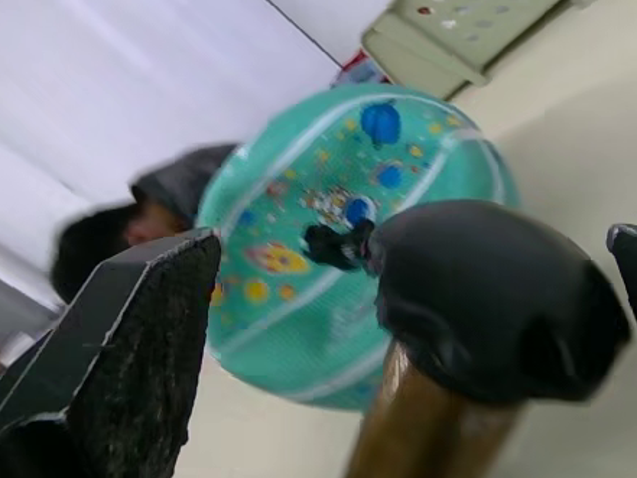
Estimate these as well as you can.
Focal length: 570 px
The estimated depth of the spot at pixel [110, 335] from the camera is 2.5 in.
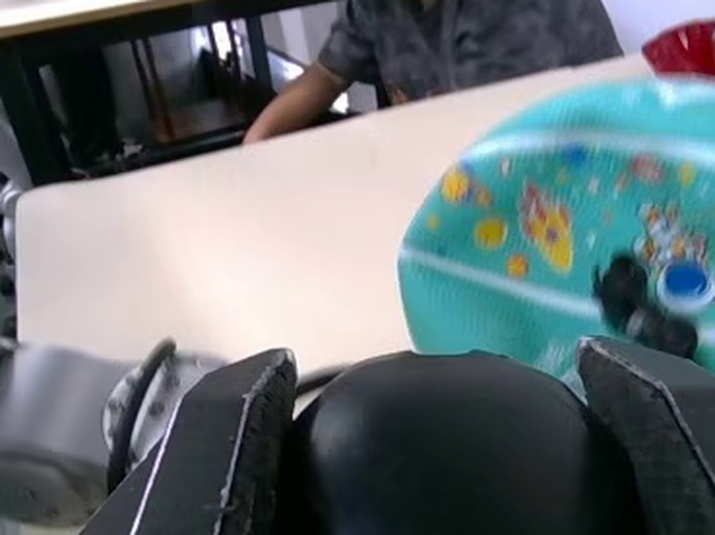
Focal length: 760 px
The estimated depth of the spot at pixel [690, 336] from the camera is 9.3 in.
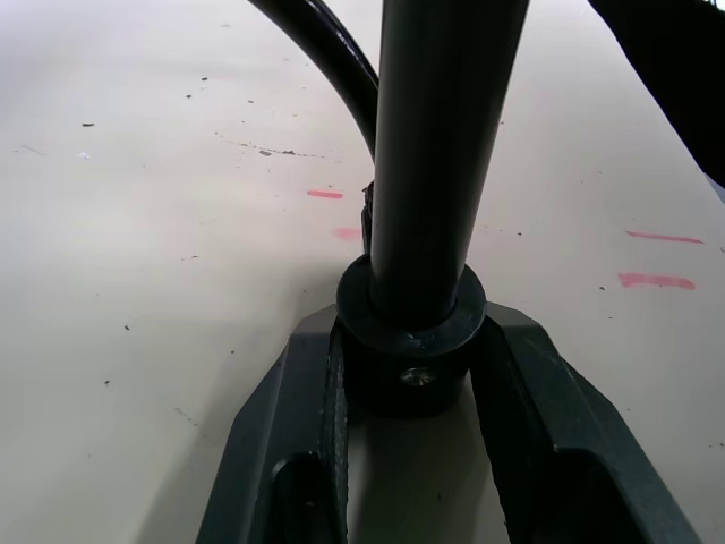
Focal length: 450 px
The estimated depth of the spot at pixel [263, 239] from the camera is 4.8 in.
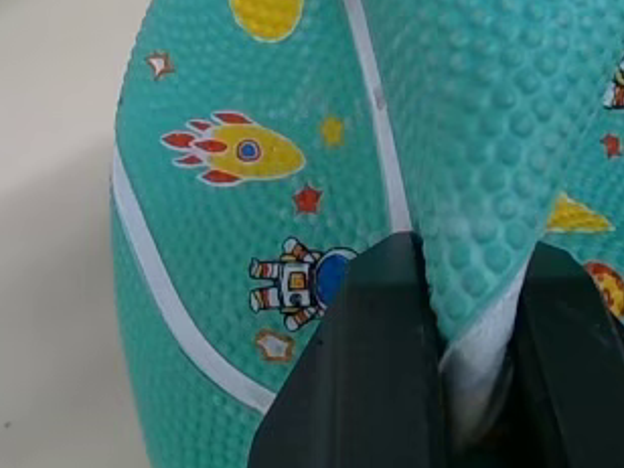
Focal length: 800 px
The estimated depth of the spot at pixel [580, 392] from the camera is 2.5 in.
